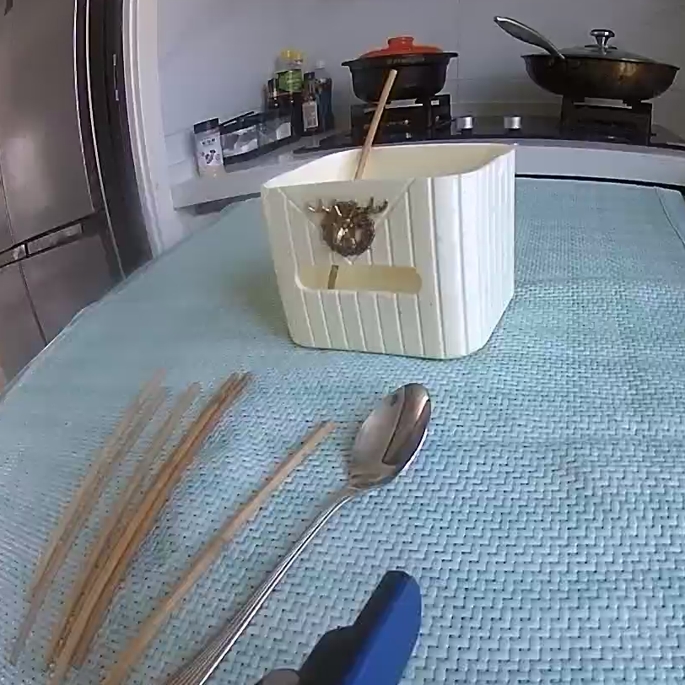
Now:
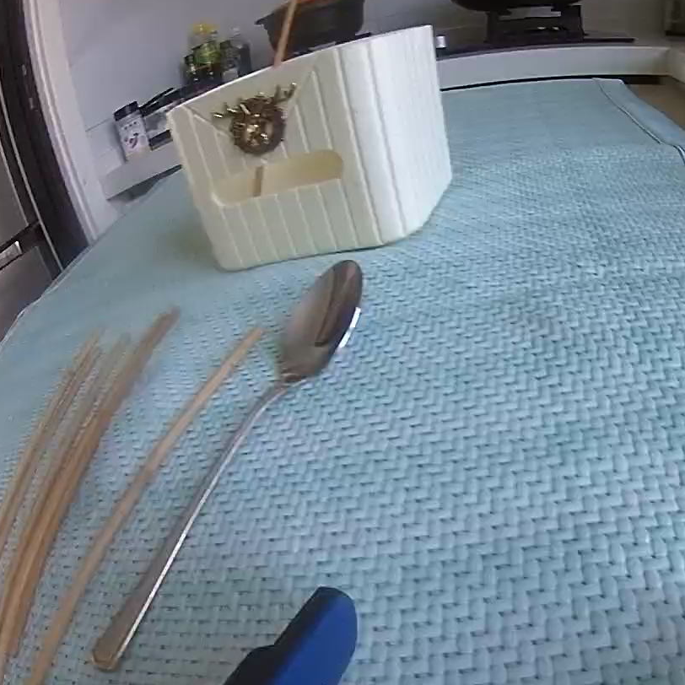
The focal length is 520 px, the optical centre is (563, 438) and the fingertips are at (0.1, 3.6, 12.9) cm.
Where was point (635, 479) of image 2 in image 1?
[632, 627]
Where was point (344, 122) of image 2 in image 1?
[428, 248]
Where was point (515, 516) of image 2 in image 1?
[537, 644]
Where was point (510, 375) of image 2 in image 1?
[546, 521]
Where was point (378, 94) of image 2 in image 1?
[462, 228]
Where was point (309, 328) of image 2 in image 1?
[379, 443]
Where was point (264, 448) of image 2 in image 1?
[333, 543]
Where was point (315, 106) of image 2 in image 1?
[403, 226]
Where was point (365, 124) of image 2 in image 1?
[447, 252]
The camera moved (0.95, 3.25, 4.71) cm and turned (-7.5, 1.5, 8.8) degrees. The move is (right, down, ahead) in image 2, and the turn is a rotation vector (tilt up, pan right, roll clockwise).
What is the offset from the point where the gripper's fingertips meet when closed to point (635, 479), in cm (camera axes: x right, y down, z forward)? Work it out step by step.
Same point in image 1: (632, 627)
Lens distortion: too large to triangulate
Depth by eye ≈ 15.9 cm
Right of the camera = (x − centre x) × depth / focal length = (635 − 563) × 15.9 / 520 = 2.2 cm
Down from the camera = (y − centre y) × depth / focal length = (479 − 438) × 15.9 / 520 = 1.3 cm
From the fingertips = (right, down, depth) − fingertips = (2.2, 1.3, 15.9) − (0.1, 3.6, 12.9) = (2.1, -2.3, 3.0) cm
Between the fingers? no
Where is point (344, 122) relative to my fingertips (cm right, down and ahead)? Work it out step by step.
Same point in image 1: (428, 248)
Lens distortion: too large to triangulate
Depth by eye ≈ 21.9 cm
Right of the camera ≈ -11.5 cm
Down from the camera ≈ -16.7 cm
From the fingertips = (right, down, depth) − fingertips = (-11.5, -16.7, 21.9) − (0.1, 3.6, 12.9) = (-11.6, -20.3, 9.0) cm
Between the fingers? no
